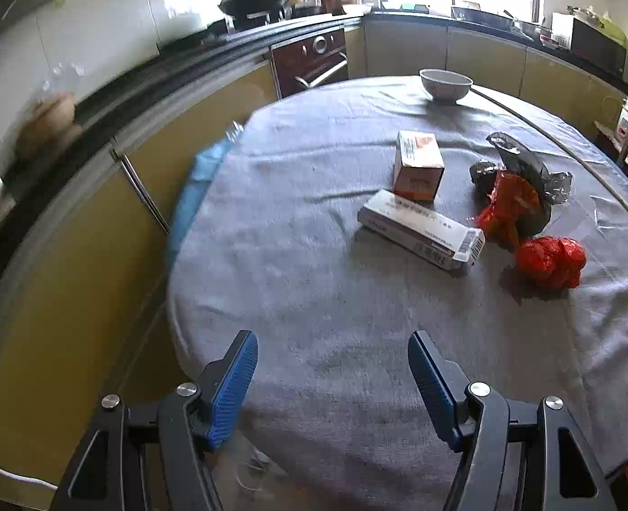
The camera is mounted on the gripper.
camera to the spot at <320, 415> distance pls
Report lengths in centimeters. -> I'd estimate 17.2 centimeters.
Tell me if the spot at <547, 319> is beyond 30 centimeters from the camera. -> no
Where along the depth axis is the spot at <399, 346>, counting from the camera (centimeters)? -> Roughly 19.6 centimeters.
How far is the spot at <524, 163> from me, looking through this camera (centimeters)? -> It's about 19.6 centimeters away.
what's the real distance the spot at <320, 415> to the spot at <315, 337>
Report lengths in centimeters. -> approx 6.2 centimeters
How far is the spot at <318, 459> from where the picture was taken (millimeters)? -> It's about 151 millimeters away.
